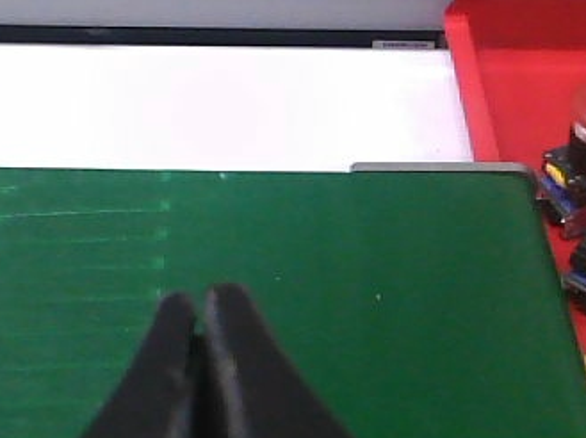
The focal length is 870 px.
Point (560, 413) lies at roughly 0.323m from the camera.
Point (82, 417) lies at roughly 0.311m from the camera.
Point (478, 399) lies at roughly 0.324m from the camera.
